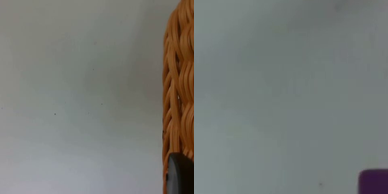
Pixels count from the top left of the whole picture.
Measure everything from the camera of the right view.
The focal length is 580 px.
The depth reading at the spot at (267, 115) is 32.6 centimeters.
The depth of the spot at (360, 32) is 33.8 centimeters.
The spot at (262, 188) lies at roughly 32.6 centimeters from the camera.
